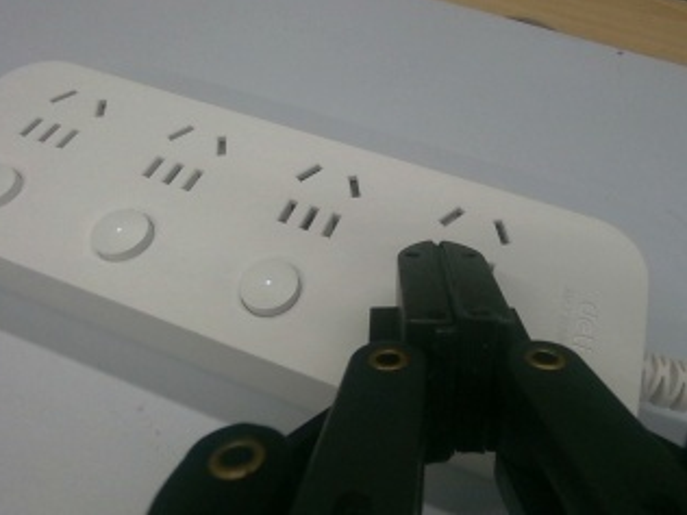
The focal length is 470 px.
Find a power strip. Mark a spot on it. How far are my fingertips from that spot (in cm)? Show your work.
Where the fingertips would meet: pixel (421, 281), depth ≈ 11.2 cm
Power strip: pixel (183, 220), depth ≈ 12.3 cm
Ahead = object depth − fingertip depth = 12.3 − 11.2 = 1.1 cm
Right of the fingertips ≈ -6.1 cm
Down from the fingertips ≈ -1.5 cm
Straight-line distance = √(ahead² + right² + down²) = √(1.1² + (-6.1)² + (-1.5)²) = 6.4 cm
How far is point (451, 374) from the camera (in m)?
0.07
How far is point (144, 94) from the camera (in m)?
0.15
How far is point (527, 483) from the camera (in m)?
0.07
